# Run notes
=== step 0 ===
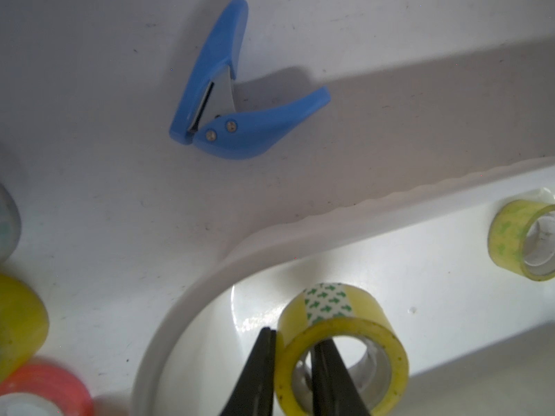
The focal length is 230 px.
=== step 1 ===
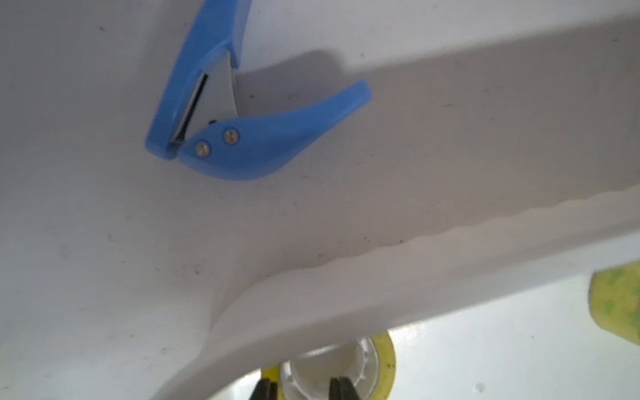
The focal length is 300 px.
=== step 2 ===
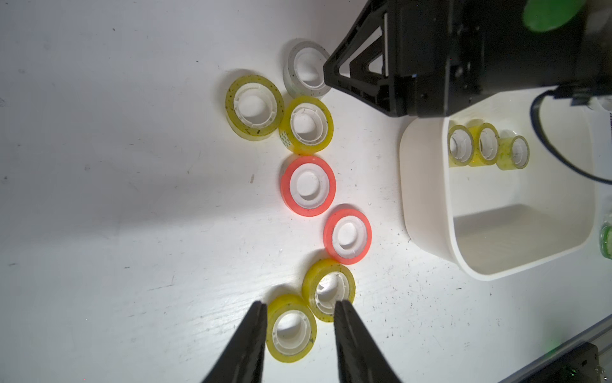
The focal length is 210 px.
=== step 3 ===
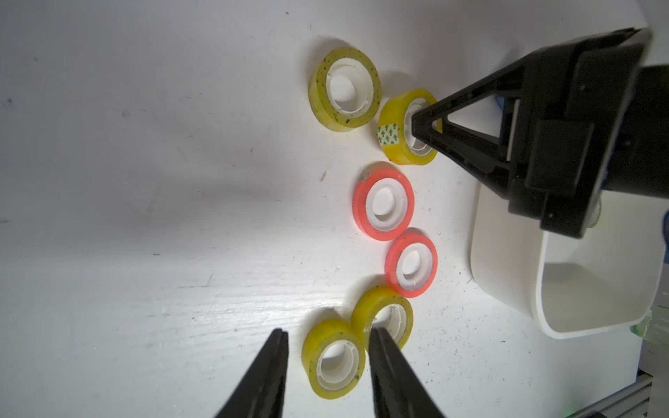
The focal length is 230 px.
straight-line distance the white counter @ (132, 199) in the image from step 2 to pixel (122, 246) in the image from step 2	3.4 cm.
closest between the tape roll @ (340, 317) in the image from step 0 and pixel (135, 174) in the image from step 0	The tape roll @ (340, 317) in the image from step 0.
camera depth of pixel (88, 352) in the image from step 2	15.2 cm.
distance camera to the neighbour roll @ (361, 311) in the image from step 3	18.1 cm.
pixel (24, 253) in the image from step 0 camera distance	12.1 cm.
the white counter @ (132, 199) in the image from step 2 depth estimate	16.3 cm.
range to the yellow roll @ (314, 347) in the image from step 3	16.5 cm.
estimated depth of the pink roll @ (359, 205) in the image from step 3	17.5 cm.
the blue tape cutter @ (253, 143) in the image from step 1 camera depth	8.8 cm.
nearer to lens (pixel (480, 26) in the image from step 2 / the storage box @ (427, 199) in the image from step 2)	Pixel (480, 26) in the image from step 2.
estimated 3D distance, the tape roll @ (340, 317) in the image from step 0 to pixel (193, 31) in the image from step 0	13.0 cm.
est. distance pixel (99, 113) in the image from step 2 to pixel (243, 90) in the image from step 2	10.5 cm.
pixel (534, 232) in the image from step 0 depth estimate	13.1 cm.
